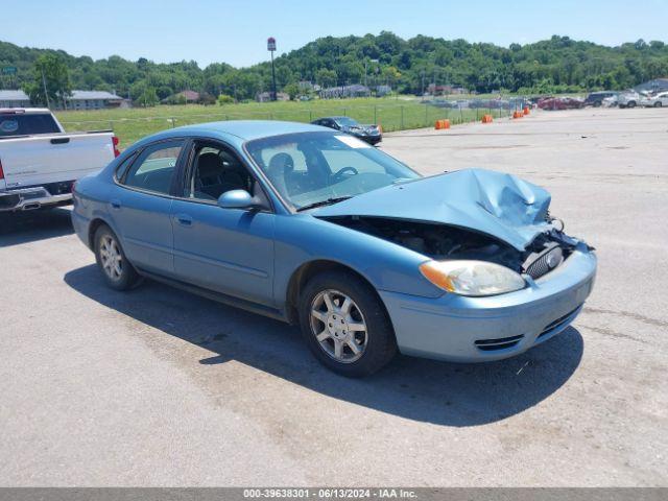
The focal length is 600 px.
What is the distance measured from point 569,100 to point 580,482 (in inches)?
2878

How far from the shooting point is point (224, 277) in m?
4.59

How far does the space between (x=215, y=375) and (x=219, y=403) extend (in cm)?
43

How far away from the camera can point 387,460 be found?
3053 millimetres

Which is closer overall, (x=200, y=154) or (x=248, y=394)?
(x=248, y=394)

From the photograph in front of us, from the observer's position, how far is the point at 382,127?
37000 millimetres

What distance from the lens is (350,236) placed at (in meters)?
3.78

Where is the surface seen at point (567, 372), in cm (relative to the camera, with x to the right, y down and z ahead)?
(152, 79, 390)

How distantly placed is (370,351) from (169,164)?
2726 mm

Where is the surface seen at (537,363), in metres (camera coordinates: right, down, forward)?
(1.36, 0.76, 4.02)

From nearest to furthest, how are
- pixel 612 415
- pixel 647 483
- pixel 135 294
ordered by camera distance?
pixel 647 483 → pixel 612 415 → pixel 135 294

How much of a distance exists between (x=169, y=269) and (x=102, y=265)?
135cm

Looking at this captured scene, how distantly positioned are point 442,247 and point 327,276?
0.77m

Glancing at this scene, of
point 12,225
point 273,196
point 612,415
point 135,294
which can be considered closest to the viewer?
point 612,415

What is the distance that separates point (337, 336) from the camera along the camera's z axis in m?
3.92

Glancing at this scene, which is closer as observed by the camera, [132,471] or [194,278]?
[132,471]

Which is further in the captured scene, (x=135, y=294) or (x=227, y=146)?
(x=135, y=294)

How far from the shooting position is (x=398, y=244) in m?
3.67

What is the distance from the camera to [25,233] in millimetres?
9164

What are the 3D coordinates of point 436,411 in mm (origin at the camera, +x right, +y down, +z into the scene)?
(603, 945, 3508)

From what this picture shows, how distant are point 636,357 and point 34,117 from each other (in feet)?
32.7

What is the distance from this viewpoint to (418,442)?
126 inches

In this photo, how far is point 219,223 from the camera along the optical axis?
15.0 ft
